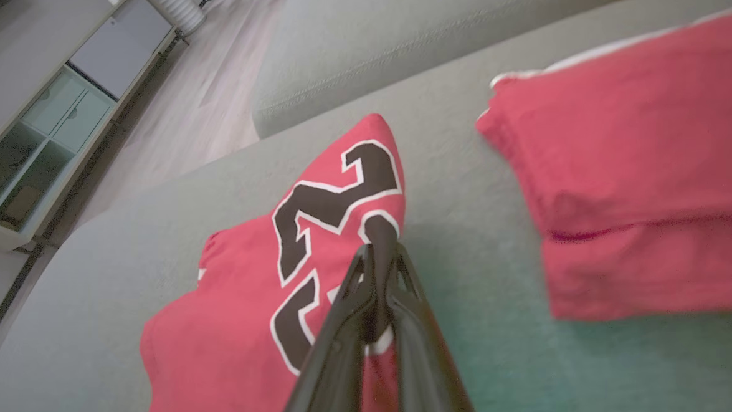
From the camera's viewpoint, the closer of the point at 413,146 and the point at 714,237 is the point at 714,237.
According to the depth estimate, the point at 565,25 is 26.6 centimeters from the camera.
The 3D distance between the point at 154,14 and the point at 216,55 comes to 90.6 centimeters.
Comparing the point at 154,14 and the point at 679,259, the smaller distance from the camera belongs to the point at 679,259.
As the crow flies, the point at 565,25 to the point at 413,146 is 18.0 centimeters.
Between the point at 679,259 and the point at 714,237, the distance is 1.4 centimeters.
